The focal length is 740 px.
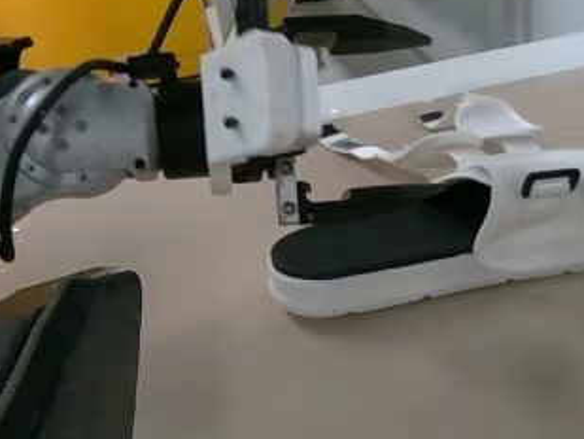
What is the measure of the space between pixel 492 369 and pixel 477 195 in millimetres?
122

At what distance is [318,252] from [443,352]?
0.09 metres

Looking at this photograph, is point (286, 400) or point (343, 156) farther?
point (343, 156)

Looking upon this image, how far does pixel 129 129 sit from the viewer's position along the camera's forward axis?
0.35m

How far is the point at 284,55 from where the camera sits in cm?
31.6

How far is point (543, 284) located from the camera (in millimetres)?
406

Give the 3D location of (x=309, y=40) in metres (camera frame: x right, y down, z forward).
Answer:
(0.008, -0.086, 0.354)

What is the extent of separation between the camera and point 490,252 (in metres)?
0.40

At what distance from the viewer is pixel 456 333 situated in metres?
0.38

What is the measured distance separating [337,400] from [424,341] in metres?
0.06

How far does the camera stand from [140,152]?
0.35 m

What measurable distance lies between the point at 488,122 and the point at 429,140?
0.175ft

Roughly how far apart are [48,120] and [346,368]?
18.7 cm

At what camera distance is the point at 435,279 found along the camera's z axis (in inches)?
15.78

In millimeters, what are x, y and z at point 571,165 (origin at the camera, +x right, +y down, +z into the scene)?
(150, -29, 390)

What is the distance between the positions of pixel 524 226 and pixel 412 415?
0.12 metres

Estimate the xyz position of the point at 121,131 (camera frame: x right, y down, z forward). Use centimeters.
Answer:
(-7.9, -4.1, 34.7)

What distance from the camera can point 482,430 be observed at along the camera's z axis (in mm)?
322

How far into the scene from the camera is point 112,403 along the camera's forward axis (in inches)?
3.34
